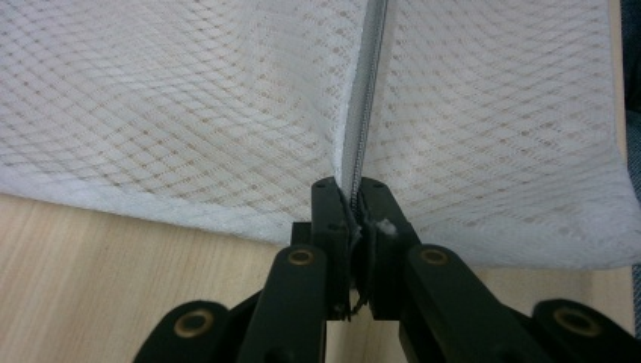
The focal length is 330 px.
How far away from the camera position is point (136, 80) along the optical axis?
150 millimetres

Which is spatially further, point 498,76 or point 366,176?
point 498,76

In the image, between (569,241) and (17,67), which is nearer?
(569,241)

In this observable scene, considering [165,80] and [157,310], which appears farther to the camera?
[165,80]

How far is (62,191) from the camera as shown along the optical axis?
0.444 feet

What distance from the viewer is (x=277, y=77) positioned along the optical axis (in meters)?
0.143

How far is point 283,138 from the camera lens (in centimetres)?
13.4

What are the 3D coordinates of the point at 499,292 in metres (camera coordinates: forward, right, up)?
(0.111, 0.061, -0.038)

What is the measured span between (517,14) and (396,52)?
0.184 feet

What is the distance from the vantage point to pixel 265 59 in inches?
5.77

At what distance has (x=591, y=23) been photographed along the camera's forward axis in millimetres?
137

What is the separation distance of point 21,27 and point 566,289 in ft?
0.870

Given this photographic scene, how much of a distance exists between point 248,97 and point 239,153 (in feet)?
0.086

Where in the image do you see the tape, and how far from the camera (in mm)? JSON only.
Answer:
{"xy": [366, 91], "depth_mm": 134}

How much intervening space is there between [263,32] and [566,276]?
154 mm

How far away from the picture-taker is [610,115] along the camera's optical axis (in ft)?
0.409

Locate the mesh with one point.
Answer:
(189,114)

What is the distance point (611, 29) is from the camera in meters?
0.136

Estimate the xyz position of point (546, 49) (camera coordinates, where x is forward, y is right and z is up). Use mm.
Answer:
(136, 94, 56)
